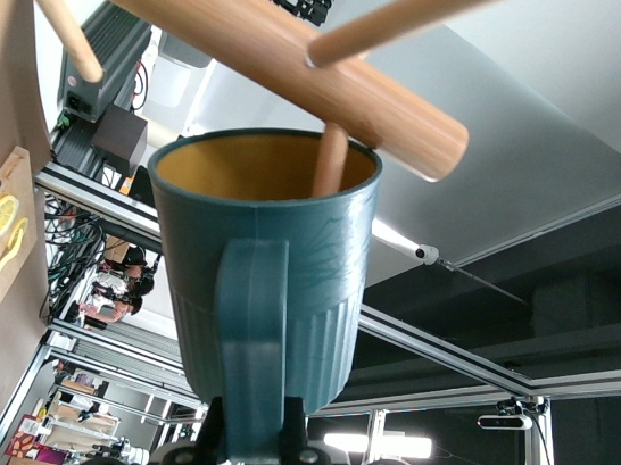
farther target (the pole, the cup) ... The pole
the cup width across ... 60 mm
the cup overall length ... 121 mm
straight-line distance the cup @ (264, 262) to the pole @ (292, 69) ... 70 mm
